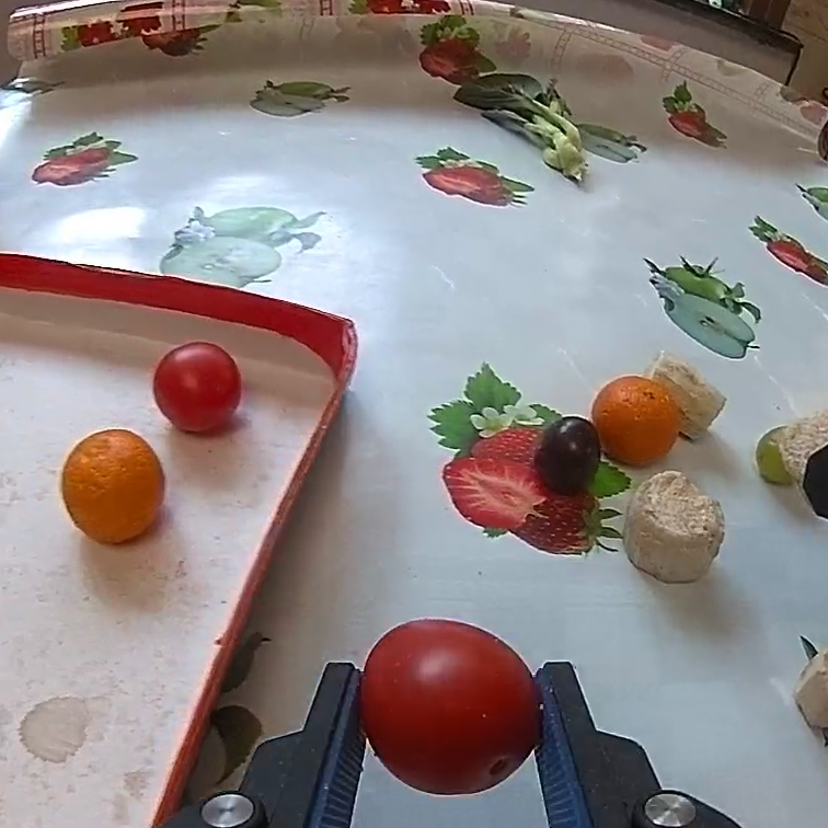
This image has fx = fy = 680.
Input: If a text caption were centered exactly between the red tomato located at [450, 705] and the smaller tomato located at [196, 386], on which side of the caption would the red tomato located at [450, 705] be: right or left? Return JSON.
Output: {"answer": "right"}
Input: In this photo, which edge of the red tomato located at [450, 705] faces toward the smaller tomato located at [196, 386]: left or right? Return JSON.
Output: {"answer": "left"}
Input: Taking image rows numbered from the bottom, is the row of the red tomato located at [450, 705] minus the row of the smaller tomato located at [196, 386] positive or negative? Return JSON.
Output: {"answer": "negative"}
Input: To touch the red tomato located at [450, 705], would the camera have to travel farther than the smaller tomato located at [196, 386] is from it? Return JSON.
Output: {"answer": "no"}
